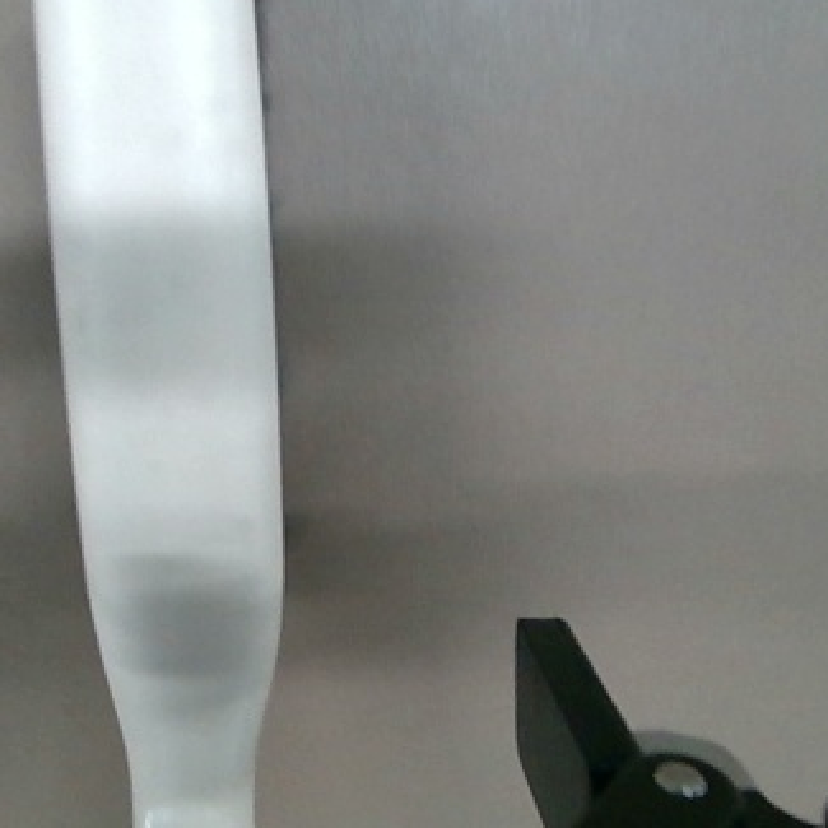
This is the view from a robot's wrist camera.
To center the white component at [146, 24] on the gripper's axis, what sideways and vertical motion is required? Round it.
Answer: It's 1 in to the left and 4 in up.
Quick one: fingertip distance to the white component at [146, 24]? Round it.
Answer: Looks like 4 in.
